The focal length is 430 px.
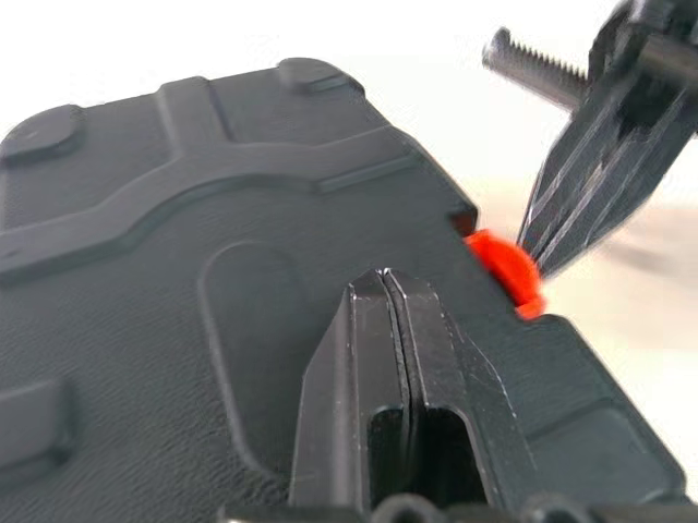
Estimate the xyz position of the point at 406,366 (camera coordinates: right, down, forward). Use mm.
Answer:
(8, 15, 63)

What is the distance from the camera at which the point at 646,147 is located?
11.7 cm

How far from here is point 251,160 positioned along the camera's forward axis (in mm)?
141

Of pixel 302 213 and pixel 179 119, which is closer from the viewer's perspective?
pixel 302 213

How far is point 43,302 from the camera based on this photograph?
10.6 centimetres

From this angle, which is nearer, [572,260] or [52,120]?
[572,260]

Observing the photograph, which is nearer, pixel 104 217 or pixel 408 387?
pixel 408 387

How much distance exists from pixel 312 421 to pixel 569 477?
5.7 cm

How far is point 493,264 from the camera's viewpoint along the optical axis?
0.118 m

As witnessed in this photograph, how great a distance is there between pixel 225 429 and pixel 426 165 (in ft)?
0.324

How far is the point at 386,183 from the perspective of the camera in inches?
5.27

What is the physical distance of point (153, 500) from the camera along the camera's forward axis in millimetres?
82

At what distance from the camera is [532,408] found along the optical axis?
0.301 feet

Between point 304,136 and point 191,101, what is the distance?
0.171 ft

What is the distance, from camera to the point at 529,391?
94 millimetres

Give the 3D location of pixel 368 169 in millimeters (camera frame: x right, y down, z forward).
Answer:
(6, -30, 138)

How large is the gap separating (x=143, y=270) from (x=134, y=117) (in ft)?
0.272

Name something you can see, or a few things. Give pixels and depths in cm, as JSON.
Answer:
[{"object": "latch", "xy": [504, 267], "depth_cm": 11.6}]
